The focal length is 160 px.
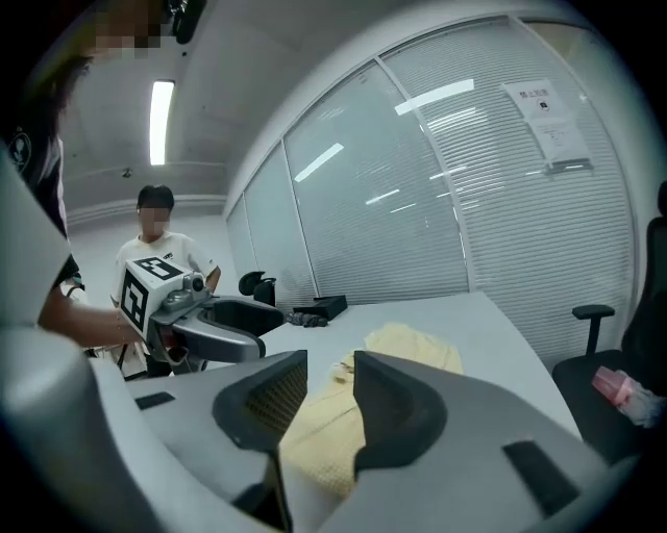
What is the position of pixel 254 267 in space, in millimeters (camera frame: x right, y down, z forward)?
(-1050, -17, 1929)

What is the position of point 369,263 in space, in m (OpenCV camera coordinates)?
(0.208, -0.027, 0.945)

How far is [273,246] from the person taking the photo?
155.9 cm

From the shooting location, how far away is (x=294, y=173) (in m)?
1.195

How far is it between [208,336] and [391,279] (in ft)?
2.870

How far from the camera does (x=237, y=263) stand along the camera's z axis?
236.3cm

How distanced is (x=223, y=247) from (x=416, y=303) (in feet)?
9.576

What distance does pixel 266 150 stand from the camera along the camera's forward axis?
1.360m

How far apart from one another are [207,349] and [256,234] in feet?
6.209

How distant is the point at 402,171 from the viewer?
0.712m

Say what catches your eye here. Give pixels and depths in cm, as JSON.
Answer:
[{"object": "pants", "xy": [406, 344], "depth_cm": 36.4}]

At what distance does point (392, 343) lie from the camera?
390 millimetres

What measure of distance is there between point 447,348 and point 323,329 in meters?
0.484

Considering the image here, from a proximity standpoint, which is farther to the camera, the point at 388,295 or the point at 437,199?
the point at 388,295

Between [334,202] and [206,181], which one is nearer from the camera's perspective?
[334,202]

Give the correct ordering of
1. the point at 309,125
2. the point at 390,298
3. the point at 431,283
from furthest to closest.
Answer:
the point at 309,125 → the point at 390,298 → the point at 431,283

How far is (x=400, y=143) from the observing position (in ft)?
2.216

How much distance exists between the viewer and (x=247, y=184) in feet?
5.641
